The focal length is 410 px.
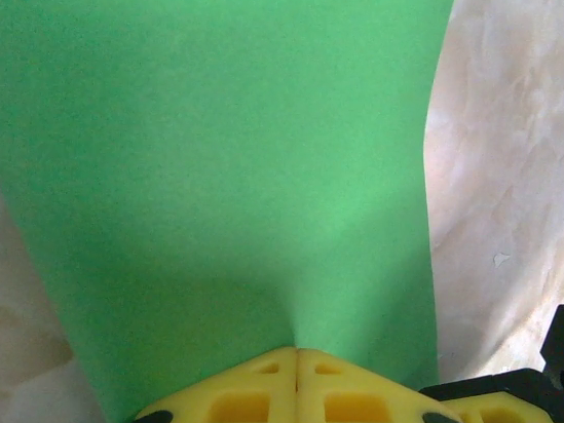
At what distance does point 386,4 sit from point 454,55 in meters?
0.035

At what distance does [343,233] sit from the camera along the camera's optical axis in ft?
0.311

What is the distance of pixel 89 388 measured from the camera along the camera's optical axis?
0.212 feet

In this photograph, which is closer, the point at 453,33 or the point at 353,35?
the point at 353,35

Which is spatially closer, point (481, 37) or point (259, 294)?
point (259, 294)

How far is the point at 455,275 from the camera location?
0.141 m

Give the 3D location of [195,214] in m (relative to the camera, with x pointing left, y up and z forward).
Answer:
(0.015, 0.000, 0.069)

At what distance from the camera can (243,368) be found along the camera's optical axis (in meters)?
0.080

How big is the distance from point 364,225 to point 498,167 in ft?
0.256

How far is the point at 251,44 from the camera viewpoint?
0.070 metres

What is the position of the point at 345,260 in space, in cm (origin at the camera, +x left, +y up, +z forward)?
(-1.5, -1.2, 9.7)

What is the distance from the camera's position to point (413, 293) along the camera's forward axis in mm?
120

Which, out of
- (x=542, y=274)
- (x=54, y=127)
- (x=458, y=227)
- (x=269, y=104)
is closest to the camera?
(x=54, y=127)

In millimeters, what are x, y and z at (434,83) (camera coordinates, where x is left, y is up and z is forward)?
(-41, 35, 109)

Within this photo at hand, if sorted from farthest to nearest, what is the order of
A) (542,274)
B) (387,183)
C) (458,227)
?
(542,274)
(458,227)
(387,183)

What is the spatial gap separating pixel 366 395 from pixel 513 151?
0.405ft

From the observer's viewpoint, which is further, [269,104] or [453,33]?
[453,33]

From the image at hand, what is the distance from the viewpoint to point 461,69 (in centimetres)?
11.7

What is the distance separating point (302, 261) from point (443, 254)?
66 millimetres

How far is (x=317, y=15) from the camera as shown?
0.256 ft

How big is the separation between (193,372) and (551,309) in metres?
0.238

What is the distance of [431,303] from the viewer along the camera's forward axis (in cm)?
13.0

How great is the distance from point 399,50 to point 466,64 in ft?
0.117
